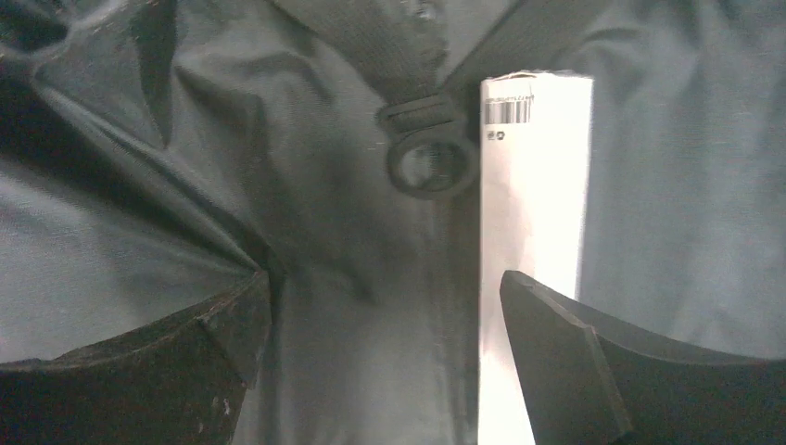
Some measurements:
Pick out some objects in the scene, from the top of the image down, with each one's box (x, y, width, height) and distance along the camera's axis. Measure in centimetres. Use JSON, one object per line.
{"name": "black fabric bag", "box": [0, 0, 786, 445], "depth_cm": 14.8}
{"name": "white cardboard box", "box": [478, 72, 114, 373], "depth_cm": 13.7}

